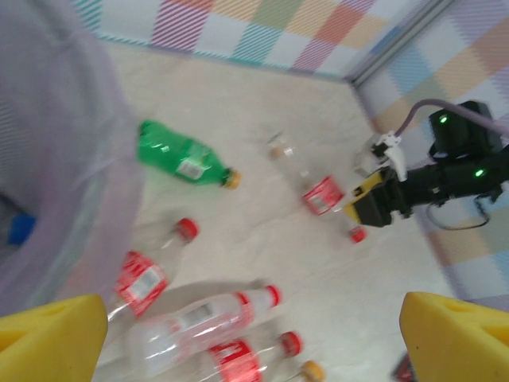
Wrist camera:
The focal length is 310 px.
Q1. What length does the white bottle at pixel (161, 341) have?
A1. Around 20 cm.

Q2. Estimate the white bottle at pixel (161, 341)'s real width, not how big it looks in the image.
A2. Around 5 cm.

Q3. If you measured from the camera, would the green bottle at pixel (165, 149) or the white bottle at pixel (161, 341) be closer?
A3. The white bottle.

